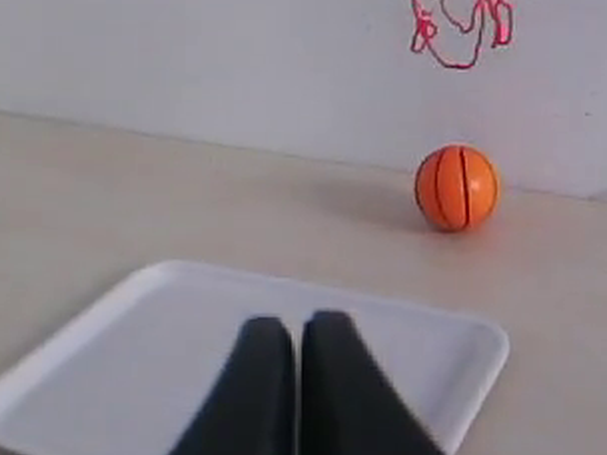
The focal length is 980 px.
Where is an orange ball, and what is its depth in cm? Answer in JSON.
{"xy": [454, 184], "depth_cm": 70.4}
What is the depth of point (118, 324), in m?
0.63
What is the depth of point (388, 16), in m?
0.77
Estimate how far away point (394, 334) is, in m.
0.59
